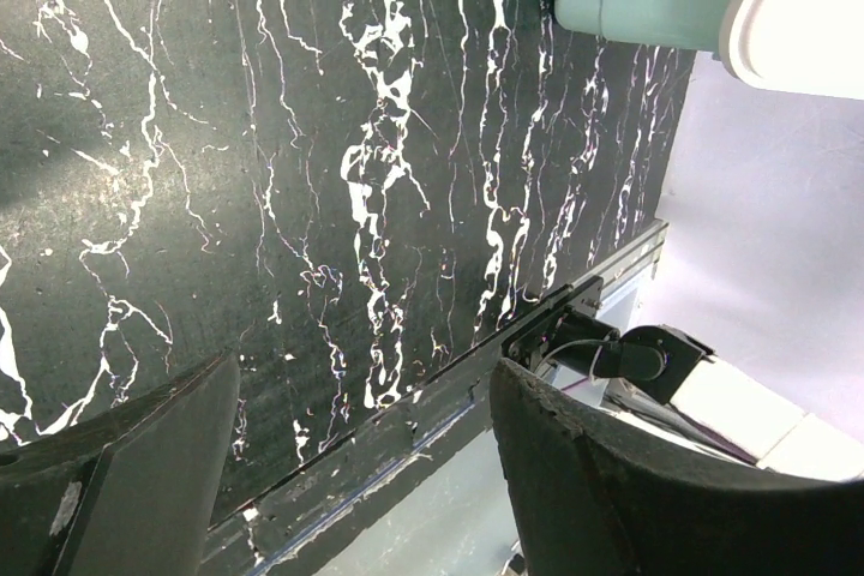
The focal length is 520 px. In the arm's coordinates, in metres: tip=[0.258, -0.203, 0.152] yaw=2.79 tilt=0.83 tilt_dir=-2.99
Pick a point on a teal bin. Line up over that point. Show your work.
Teal bin: pixel (689, 33)
Where the gripper would land: (155, 226)
Gap right in the picture ~ 0.299 m
Gap up in the picture ~ 0.074 m
Picture right, in the arm's axes = (cos(yaw), sin(yaw)) = (cos(2.79), sin(2.79)) = (-0.939, 0.344)
Picture up, in the arm's axes = (-sin(yaw), cos(yaw)) = (-0.344, -0.939)
Move = gap right * picture right + gap up * picture up = 0.299 * (-0.939, 0.344) + 0.074 * (-0.344, -0.939) = (-0.306, 0.033) m
New position = tip + move = (0.258, -0.203) + (-0.306, 0.033) = (-0.048, -0.170) m
Length of the move = sqrt((-0.306)**2 + 0.033**2) = 0.308 m
Lined up before moving (within 0.02 m)? 0.308 >= 0.02, so no
